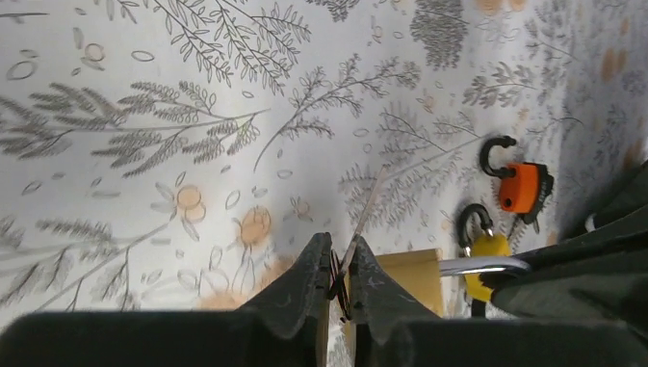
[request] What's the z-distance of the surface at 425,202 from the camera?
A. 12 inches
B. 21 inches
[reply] A
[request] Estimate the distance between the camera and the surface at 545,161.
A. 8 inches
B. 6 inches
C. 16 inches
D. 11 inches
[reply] C
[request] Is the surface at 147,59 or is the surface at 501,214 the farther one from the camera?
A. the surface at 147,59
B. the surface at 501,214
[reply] B
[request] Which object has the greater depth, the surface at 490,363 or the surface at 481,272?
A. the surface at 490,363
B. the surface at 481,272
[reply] B
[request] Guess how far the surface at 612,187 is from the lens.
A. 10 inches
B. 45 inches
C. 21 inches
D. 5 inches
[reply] C
